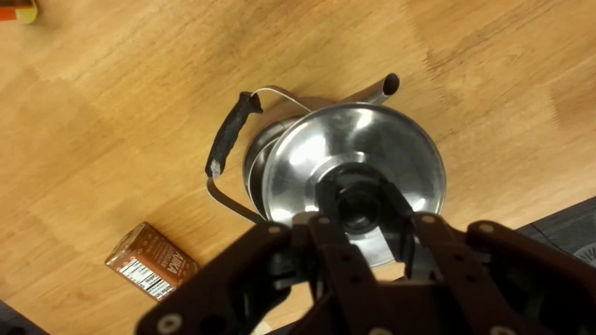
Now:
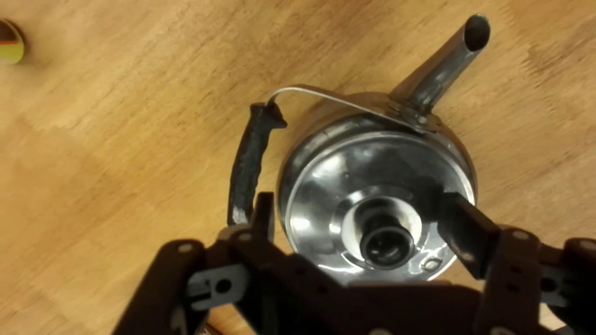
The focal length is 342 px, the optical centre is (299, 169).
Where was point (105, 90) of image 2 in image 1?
[104, 53]
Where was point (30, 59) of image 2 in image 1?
[41, 21]
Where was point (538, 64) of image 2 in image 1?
[433, 64]
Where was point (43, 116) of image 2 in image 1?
[48, 68]
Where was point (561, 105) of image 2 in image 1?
[448, 94]
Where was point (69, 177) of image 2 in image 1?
[68, 122]
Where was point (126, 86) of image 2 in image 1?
[122, 50]
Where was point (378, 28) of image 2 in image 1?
[321, 25]
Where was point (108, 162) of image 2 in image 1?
[102, 111]
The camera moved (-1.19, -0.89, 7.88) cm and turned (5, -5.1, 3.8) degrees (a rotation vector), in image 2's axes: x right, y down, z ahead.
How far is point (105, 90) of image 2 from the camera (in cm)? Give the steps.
In image 1: (104, 53)
Lens distortion: small
Corrected for the turn = (104, 53) rotated by (-5, 5.1, -3.8) degrees = (141, 101)
Shift in x = 141 - 105 = 36 px
Pixels from centre = 141 - 299 = -158 px
Depth = (focal length * move right - pixels from centre * move ahead) / shift = (342 * (-1.19) - (-158) * 7.88) / 36 = (-406.98 - (-1245.04)) / 36 = 838.06 / 36 = 23.3 cm
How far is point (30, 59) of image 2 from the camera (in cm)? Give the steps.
In image 1: (41, 21)
Lens distortion: small
Corrected for the turn = (41, 21) rotated by (-5, 5.1, -3.8) degrees = (85, 77)
Shift in x = 85 - 30 = 55 px
Pixels from centre = 85 - 299 = -214 px
Depth = (focal length * move right - pixels from centre * move ahead) / shift = (342 * (-1.19) - (-214) * 7.88) / 55 = (-406.98 - (-1686.32)) / 55 = 1279.34 / 55 = 23.3 cm
